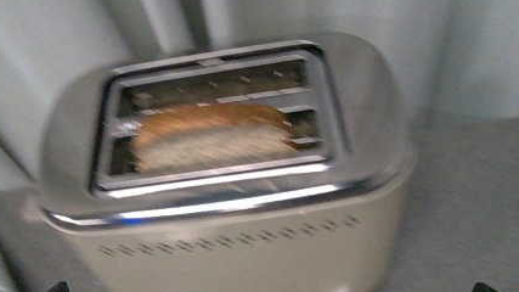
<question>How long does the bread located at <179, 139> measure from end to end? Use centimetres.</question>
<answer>9 centimetres</answer>
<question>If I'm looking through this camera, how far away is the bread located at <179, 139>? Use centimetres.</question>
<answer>28 centimetres</answer>
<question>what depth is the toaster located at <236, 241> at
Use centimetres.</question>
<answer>31 centimetres</answer>
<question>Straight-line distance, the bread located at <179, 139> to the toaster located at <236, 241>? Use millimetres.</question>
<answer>77 millimetres</answer>
